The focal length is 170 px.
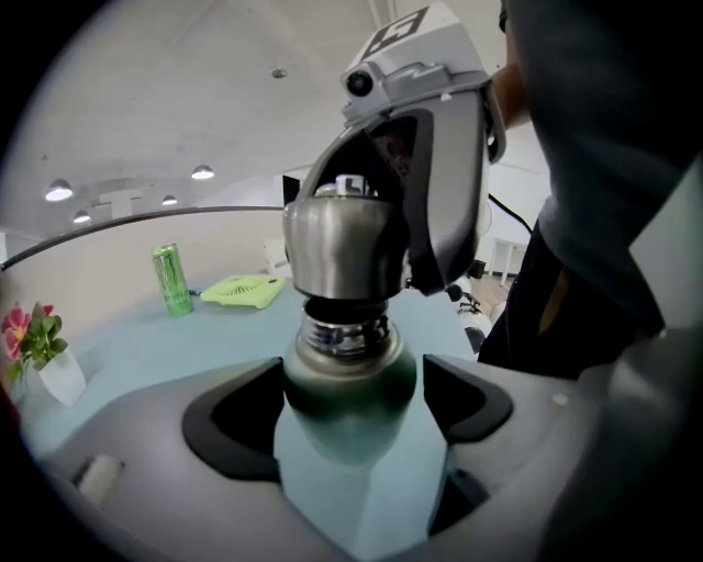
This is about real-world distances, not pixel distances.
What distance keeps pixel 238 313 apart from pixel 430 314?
0.362 meters

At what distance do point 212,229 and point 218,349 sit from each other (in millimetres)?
623

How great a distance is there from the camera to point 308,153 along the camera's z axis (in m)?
2.975

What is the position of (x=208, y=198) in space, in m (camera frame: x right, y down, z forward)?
(-4.499, -2.547, 3.835)

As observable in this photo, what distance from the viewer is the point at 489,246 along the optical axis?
2.415 meters

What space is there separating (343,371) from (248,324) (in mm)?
259

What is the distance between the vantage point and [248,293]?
0.305 m

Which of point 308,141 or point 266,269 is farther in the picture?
point 308,141

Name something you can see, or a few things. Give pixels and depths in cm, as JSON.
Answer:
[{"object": "cup", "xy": [349, 383], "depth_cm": 6.8}]

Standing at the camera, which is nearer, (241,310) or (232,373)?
(232,373)

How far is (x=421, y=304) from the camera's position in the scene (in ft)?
1.011

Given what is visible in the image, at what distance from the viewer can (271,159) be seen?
3154mm

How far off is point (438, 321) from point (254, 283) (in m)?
0.389

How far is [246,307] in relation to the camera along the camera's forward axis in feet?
1.007

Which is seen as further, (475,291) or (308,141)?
(308,141)

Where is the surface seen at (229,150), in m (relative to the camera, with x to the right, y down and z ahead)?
(-3.092, -3.231, 2.899)

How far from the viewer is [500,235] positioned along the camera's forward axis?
2.298 metres

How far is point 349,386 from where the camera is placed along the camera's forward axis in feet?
0.223
